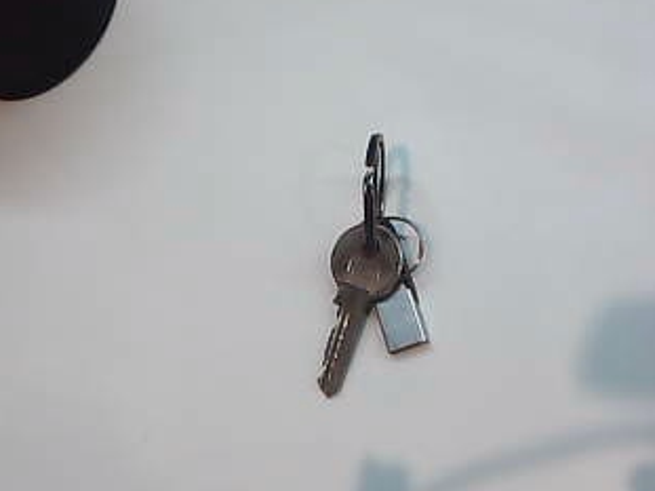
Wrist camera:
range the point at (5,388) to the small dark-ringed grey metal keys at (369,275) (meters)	0.144
